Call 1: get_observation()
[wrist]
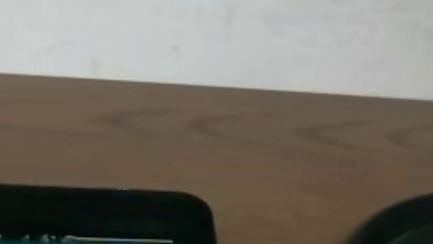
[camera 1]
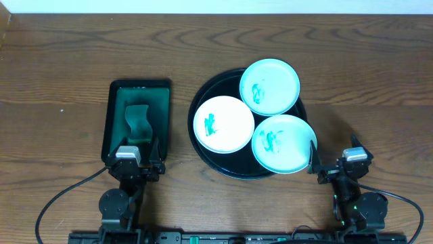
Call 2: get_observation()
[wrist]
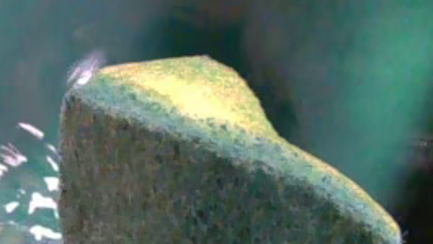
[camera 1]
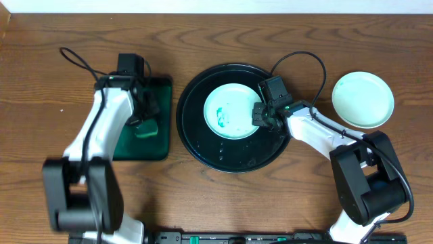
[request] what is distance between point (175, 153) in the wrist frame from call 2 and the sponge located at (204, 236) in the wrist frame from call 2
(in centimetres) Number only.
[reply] 1.1
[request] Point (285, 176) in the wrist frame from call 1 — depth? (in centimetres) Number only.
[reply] 46.5
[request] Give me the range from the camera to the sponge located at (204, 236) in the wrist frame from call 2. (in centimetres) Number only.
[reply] 6.8
